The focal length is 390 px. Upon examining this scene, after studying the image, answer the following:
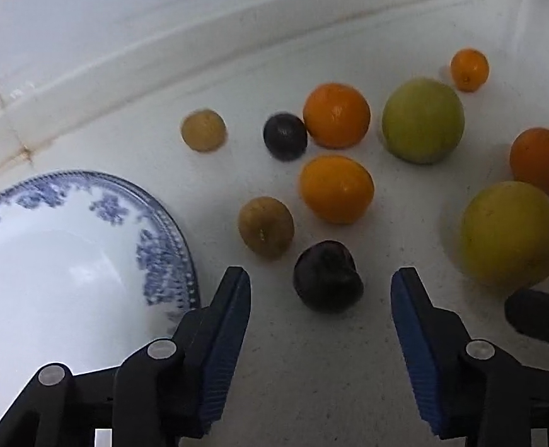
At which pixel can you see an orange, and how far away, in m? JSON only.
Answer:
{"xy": [336, 189], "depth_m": 0.178}

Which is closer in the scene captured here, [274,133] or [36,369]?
[36,369]

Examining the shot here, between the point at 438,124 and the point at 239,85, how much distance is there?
0.162 m

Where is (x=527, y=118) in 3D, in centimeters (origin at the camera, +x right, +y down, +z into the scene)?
(18.3, -7.3, 23.0)

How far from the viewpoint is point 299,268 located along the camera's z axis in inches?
6.22

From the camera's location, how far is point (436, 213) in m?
0.190

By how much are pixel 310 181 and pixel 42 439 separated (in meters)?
0.155

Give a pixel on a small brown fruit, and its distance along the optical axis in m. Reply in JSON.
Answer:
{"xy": [265, 226], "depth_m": 0.173}

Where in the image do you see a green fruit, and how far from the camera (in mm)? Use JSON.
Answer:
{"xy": [423, 119], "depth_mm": 188}

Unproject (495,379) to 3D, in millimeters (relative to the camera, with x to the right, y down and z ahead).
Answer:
(43, 33, 65)

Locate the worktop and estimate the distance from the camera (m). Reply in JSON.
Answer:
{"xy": [312, 432], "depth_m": 0.133}

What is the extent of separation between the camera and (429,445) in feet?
0.400

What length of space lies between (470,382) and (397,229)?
123 mm

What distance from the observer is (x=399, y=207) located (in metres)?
0.195

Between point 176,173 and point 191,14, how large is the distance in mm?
147

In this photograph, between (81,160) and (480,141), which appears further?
(81,160)

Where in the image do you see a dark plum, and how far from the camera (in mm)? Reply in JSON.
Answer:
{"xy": [328, 275], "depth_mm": 152}

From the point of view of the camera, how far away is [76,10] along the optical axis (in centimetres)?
23.1

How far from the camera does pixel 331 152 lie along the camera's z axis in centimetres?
22.8

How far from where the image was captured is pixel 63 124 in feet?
0.893

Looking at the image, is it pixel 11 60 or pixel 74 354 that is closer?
pixel 74 354

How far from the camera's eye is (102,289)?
179 millimetres
